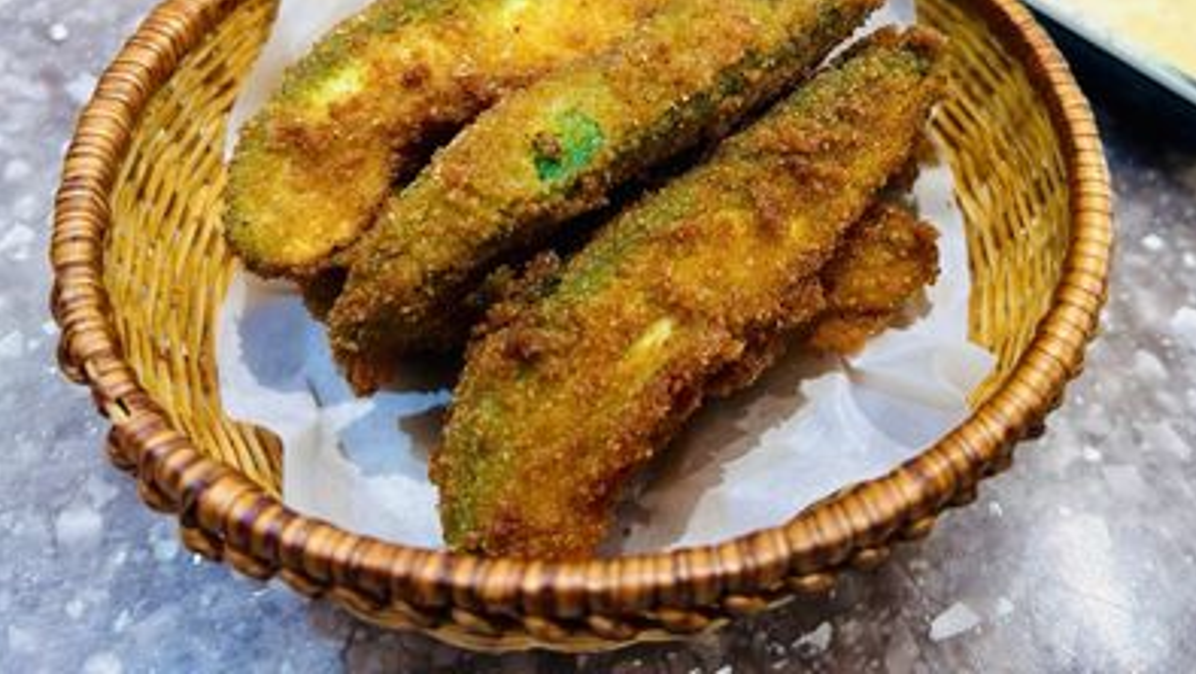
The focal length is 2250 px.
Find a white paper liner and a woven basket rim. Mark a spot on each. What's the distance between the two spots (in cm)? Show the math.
White paper liner: at (714, 447), depth: about 37.4 cm
Woven basket rim: at (553, 581), depth: about 31.0 cm
Difference in the image plane: about 2.2 cm
Depth difference = 37.4 - 31.0 = 6.4 cm
Distance = sqrt(difference in the image plane^2 + depth difference^2) = sqrt(2.2^2 + 6.4^2) = 6.8 cm
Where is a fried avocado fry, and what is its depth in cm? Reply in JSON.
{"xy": [599, 135], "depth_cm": 36.4}
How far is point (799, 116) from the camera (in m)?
0.383
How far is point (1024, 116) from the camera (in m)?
0.398
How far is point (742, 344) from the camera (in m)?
0.356
